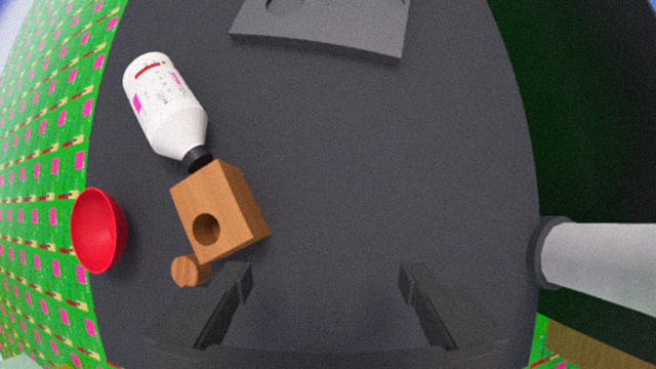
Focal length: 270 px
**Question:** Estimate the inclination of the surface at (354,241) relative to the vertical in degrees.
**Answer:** 90 deg

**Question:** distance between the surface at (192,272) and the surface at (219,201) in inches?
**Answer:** 3.4 inches

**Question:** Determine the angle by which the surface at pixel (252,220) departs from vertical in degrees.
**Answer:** 0 deg

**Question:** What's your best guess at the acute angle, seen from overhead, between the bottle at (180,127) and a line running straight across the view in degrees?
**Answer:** 50 deg

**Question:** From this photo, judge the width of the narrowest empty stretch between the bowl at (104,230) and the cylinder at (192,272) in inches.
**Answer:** 2.8 inches

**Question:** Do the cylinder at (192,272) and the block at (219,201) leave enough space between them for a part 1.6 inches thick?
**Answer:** Nope

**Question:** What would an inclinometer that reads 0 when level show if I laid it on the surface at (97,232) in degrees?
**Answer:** 49 deg

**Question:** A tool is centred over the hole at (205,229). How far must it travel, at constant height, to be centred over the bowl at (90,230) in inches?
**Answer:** 6.9 inches

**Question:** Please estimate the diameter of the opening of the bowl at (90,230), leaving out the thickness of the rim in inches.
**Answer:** 3.9 inches

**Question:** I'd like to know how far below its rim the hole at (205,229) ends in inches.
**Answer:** 1.6 inches

